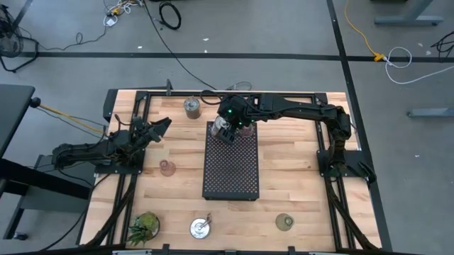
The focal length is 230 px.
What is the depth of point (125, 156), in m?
0.89
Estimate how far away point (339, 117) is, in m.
0.70
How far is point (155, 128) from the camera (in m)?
0.85
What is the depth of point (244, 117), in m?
0.73
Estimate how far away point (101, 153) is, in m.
0.85
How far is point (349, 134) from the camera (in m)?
0.69
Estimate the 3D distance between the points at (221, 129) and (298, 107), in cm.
25.9
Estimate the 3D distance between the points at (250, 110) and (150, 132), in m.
0.38
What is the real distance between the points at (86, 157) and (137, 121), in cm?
27.5
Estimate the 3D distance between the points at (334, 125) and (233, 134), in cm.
31.7
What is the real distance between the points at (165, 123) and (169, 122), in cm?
1.5
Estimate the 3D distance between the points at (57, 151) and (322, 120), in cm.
99.9
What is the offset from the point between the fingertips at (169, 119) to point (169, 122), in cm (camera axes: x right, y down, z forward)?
0.6, 1.5, -3.4
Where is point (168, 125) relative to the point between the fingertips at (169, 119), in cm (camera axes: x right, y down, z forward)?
0.3, 2.6, -3.6
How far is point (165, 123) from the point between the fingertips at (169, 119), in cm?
4.7
